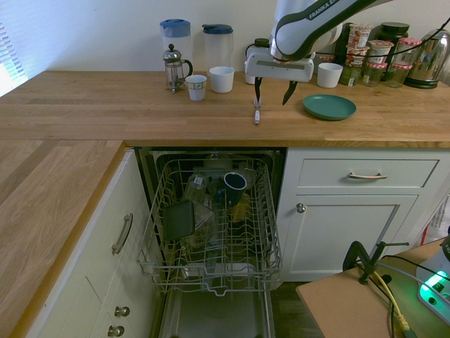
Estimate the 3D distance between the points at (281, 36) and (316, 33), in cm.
7.8
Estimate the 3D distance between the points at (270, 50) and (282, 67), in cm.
6.5
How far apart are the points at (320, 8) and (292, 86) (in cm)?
32.5
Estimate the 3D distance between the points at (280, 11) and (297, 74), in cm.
19.1
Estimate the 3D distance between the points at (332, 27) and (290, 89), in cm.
31.7
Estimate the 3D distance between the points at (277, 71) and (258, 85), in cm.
7.5
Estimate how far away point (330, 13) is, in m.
0.543
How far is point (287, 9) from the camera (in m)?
0.681
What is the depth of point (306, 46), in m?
0.609
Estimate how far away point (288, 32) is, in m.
0.610
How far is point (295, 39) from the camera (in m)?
0.607
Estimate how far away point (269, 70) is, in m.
0.826
